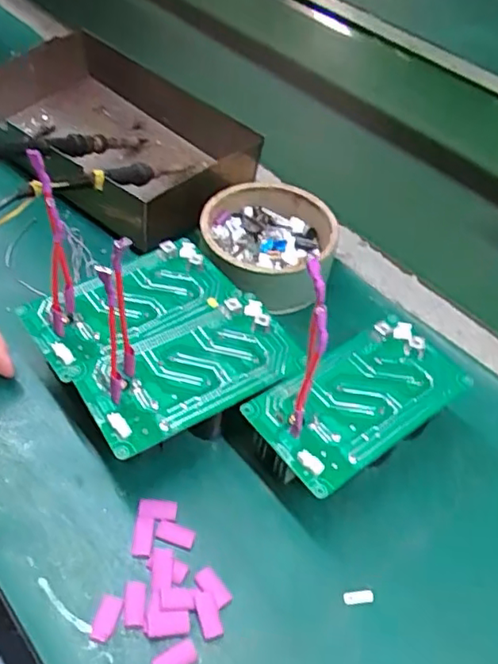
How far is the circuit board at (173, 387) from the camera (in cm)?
41.1
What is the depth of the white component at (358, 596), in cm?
36.9
